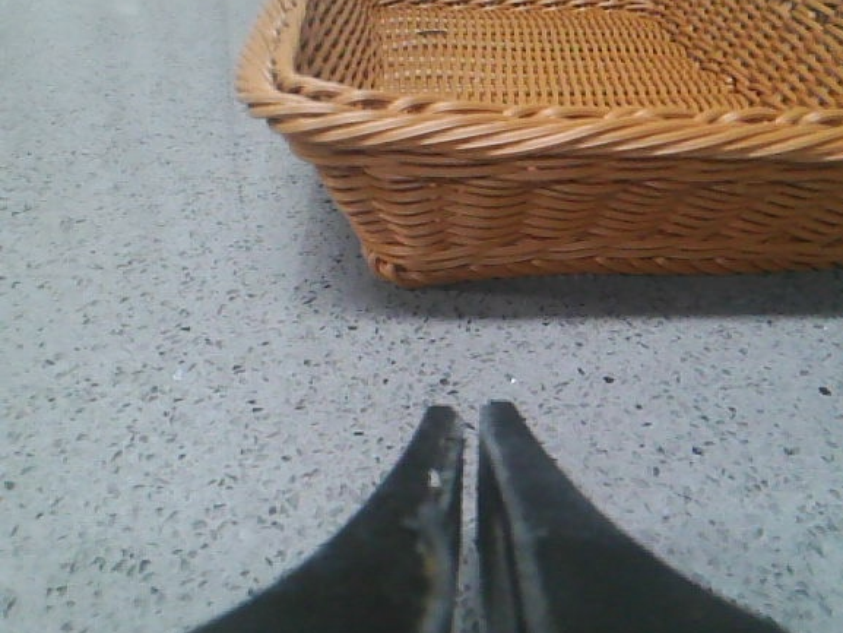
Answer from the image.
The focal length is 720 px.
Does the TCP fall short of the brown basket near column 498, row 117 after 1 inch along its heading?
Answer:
yes
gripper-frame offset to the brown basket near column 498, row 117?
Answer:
right by 0.9 centimeters; up by 4.9 centimeters; forward by 7.5 centimeters
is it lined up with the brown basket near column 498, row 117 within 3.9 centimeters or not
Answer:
no
